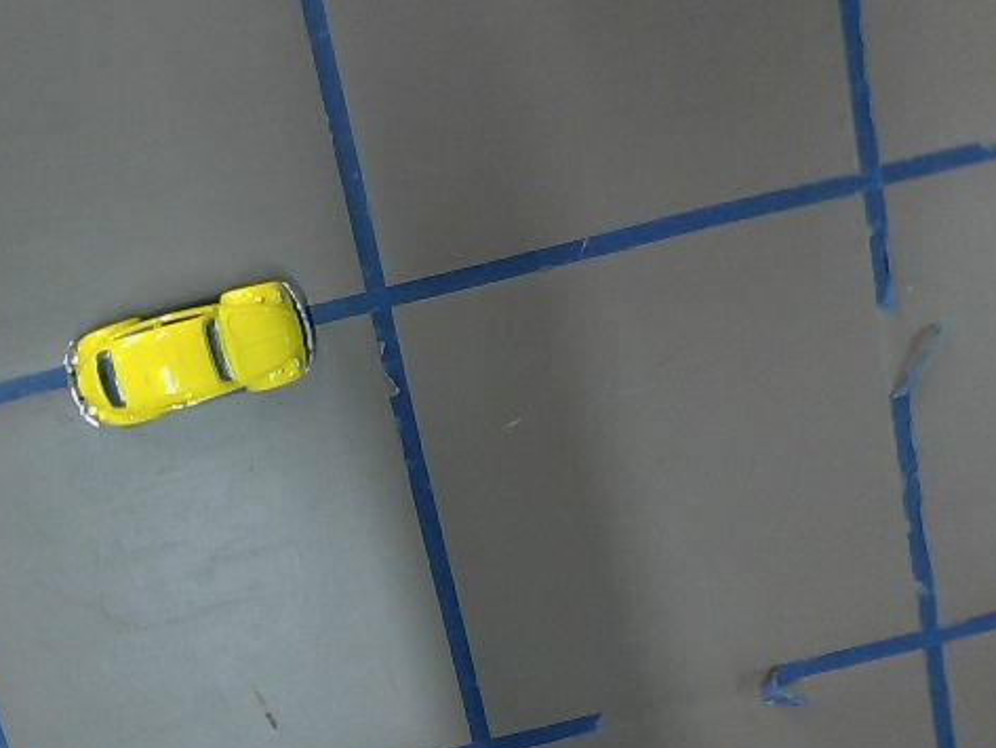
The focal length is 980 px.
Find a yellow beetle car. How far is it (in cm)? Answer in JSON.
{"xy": [135, 369], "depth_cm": 42.9}
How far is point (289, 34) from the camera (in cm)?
44.2
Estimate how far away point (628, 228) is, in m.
0.465
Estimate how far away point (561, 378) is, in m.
0.477
